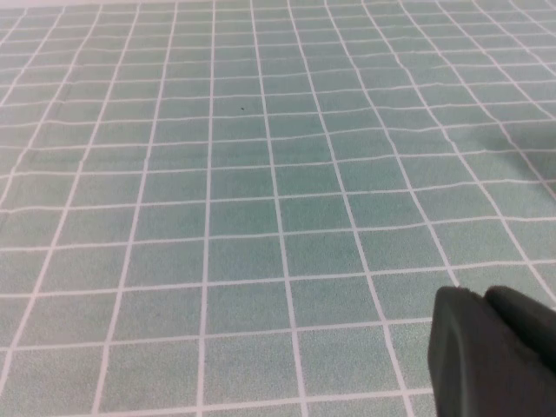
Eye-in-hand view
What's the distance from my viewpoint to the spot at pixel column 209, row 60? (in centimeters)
56.0
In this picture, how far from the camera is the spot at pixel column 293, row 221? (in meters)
0.346
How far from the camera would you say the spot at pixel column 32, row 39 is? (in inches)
24.5
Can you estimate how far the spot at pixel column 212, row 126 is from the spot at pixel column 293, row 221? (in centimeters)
14.6
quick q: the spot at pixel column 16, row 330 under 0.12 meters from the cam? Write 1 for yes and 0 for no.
0
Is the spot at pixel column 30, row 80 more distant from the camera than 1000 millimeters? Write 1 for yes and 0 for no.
0
